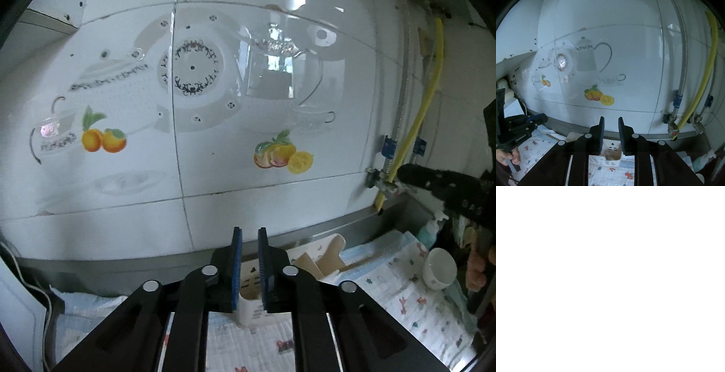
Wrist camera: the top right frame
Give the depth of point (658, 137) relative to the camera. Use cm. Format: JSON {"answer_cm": 27.9}
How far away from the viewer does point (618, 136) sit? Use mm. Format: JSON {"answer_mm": 316}
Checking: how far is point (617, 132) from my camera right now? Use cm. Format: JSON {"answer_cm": 32.8}
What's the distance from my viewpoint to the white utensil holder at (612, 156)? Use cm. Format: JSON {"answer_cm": 24.3}
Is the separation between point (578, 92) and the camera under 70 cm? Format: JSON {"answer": true}
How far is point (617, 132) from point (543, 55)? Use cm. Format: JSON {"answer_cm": 43.3}
